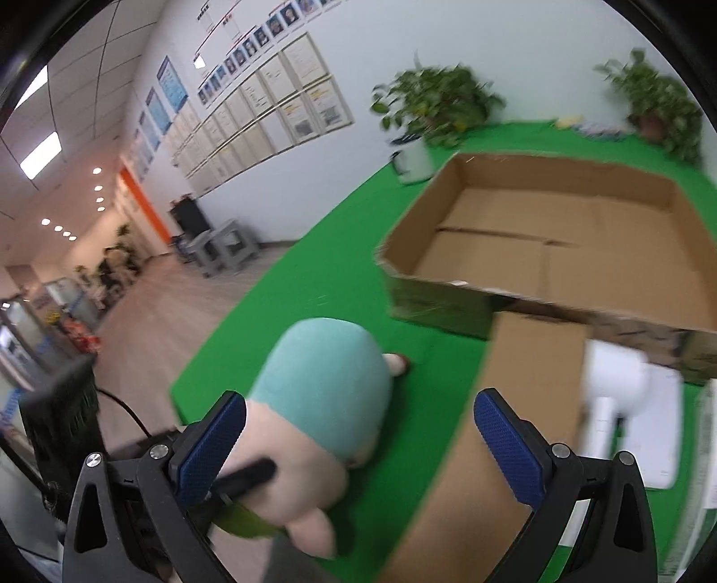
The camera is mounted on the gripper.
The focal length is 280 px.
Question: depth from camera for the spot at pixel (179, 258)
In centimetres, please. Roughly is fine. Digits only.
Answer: 446

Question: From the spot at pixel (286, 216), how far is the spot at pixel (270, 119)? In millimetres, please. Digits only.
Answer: 997

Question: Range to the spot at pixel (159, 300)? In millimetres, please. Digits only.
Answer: 3585

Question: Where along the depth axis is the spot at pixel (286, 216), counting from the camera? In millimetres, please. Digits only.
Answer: 2490

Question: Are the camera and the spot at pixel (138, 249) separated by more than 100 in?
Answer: yes

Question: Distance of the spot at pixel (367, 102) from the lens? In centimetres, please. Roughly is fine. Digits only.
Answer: 127

